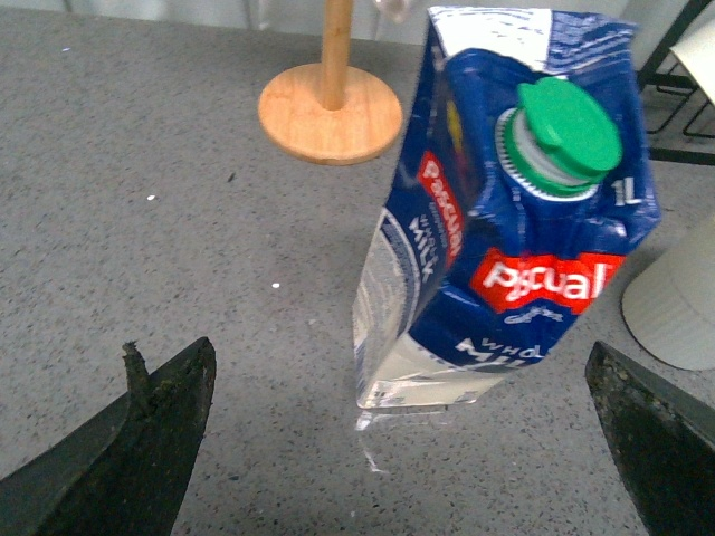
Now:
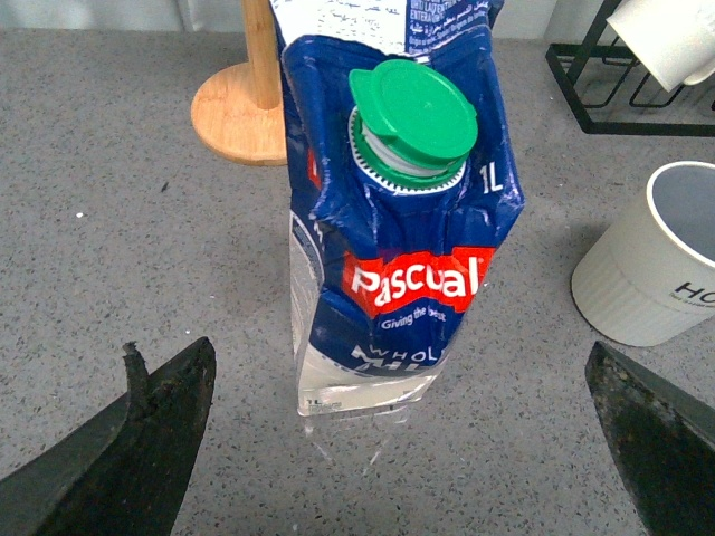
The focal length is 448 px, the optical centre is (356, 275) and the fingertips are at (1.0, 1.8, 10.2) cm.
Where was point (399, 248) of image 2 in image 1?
[530, 249]
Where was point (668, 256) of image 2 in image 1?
out of view
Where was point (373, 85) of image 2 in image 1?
[539, 98]
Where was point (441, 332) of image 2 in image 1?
[553, 331]
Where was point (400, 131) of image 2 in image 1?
[563, 142]
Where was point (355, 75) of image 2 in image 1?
[525, 88]
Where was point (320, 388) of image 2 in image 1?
[395, 380]
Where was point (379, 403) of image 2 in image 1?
[436, 402]
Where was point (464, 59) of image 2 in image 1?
[606, 81]
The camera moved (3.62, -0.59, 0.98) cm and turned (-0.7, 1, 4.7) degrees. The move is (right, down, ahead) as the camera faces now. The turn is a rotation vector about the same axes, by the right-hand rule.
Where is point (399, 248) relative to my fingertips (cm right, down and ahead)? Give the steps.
In image 1: (530, 249)
Lens distortion: small
With the camera's turn undone = (530, 249) rotated by (0.7, -1, -4.7) degrees = (518, 230)
Disparity in x = 518 - 399 = 119 px
Pixels from centre = 518 - 356 = 162 px
Depth = (focal length * move right - pixels from centre * move ahead) / disparity = (448 * 3.62 - 162 * 0.98) / 119 = (1621.76 - 158.76) / 119 = 1463 / 119 = 12.3 cm
Right of the camera = (x - centre x) * depth / focal length = (399 - 356) * 12.3 / 448 = 1.2 cm
Down from the camera = (y - centre y) * depth / focal length = (248 - 275) * 12.3 / 448 = -0.7 cm
From the fingertips = (right, down, depth) - fingertips = (1.2, -0.7, 12.3) - (1.0, 1.8, 10.2) = (0.2, -2.5, 2.1) cm
Between the fingers? no
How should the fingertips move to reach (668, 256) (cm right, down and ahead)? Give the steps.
In image 1: out of view, so can't triangulate
Depth by eye ≈ 23.1 cm
Right of the camera ≈ 16.3 cm
Down from the camera ≈ -1.0 cm
From the fingertips = (right, down, depth) - fingertips = (16.3, -1.0, 23.1) - (1.0, 1.8, 10.2) = (15.3, -2.8, 12.9) cm
Between the fingers? no
